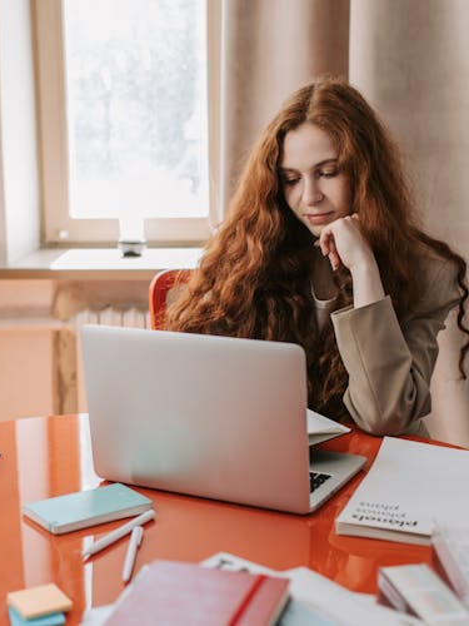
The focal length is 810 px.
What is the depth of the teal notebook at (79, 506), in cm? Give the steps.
Edge pixels: (31, 521), (144, 495)
Real size parallel to the image plane ≈ 13.3 cm
Size in the image = sqrt((144 - 31)^2 + (521 - 495)^2) = 116 px
Depth = focal length * real size / size in the image = 810 * 13.3 / 116 = 92.9 cm
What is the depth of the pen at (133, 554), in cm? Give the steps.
Edge pixels: (139, 525), (124, 583)
Real size parallel to the image plane ≈ 6.1 cm
Size in the image = sqrt((139 - 124)^2 + (583 - 525)^2) = 60 px
Depth = focal length * real size / size in the image = 810 * 6.1 / 60 = 82.3 cm
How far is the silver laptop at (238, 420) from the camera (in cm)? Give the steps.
Edge pixels: (89, 432), (363, 459)
Real size parallel to the image plane ≈ 30.9 cm
Size in the image = sqrt((363 - 89)^2 + (459 - 432)^2) = 275 px
Depth = focal length * real size / size in the image = 810 * 30.9 / 275 = 91.0 cm
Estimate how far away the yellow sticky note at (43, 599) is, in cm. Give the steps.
Edge pixels: (9, 607), (67, 595)
Real size parallel to the image plane ≈ 5.3 cm
Size in the image = sqrt((67 - 9)^2 + (607 - 595)^2) = 59 px
Depth = focal length * real size / size in the image = 810 * 5.3 / 59 = 72.8 cm
